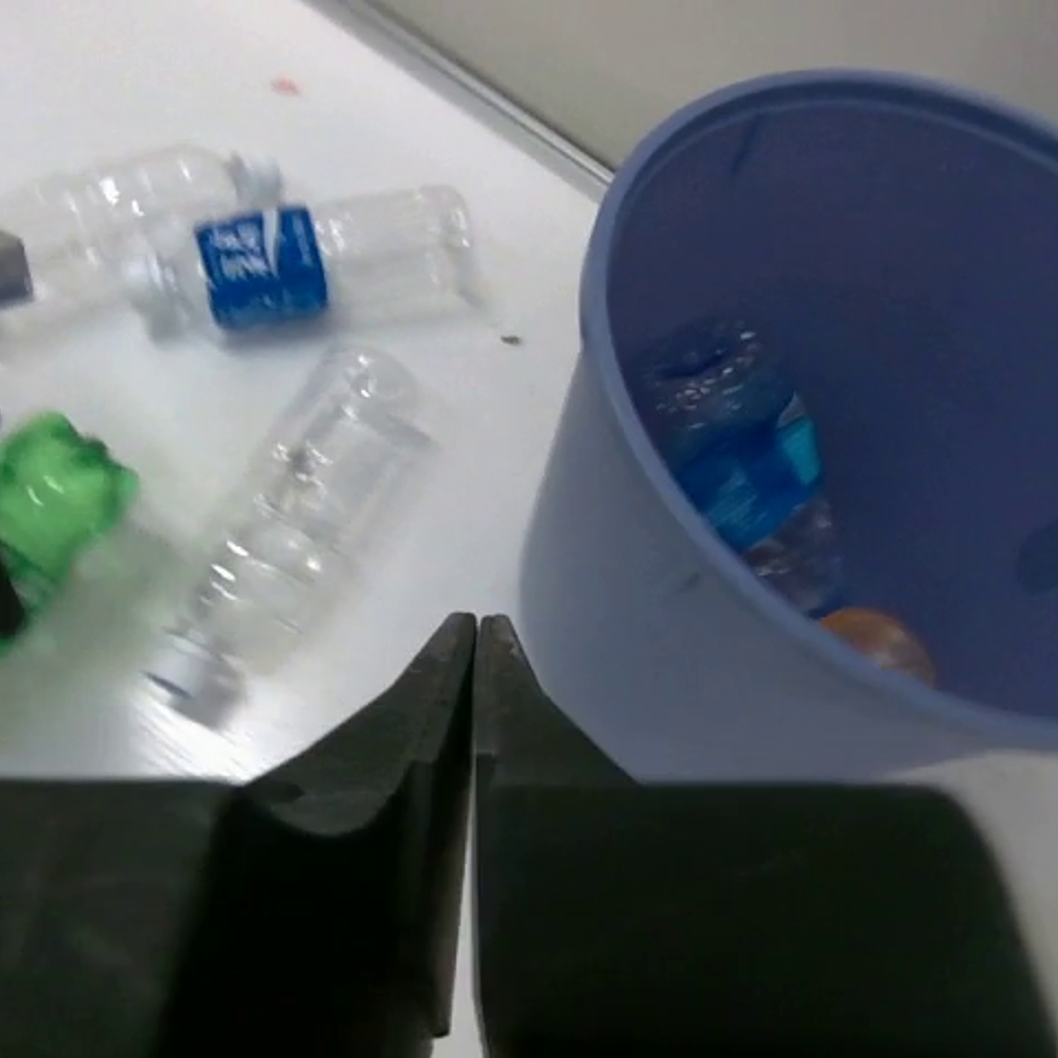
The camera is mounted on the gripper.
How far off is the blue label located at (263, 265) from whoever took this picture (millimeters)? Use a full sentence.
Looking through the camera, the blue label located at (263, 265) is about 503 mm away.
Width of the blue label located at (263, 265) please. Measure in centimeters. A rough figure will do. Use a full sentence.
Edge to edge, the blue label located at (263, 265) spans 6 cm.
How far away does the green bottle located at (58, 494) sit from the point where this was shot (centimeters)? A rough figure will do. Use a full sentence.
The camera is separated from the green bottle located at (58, 494) by 39 cm.
